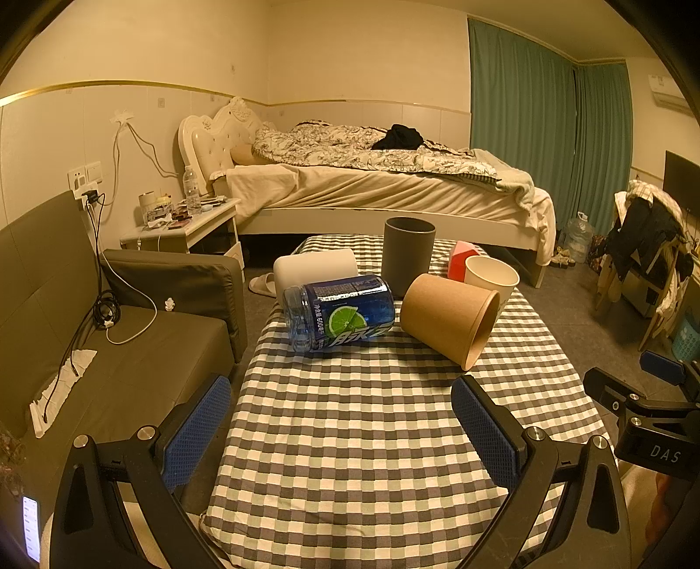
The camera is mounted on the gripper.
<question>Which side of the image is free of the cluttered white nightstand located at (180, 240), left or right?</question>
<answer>right</answer>
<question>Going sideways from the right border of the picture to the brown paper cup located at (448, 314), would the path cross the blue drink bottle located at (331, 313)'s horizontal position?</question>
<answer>no</answer>
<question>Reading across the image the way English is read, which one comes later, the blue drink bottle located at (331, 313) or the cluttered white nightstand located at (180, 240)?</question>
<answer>the blue drink bottle</answer>
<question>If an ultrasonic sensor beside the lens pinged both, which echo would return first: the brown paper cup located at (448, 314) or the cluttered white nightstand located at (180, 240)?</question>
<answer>the brown paper cup</answer>
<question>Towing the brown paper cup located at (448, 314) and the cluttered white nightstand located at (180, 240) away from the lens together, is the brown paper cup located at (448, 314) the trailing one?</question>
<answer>yes</answer>
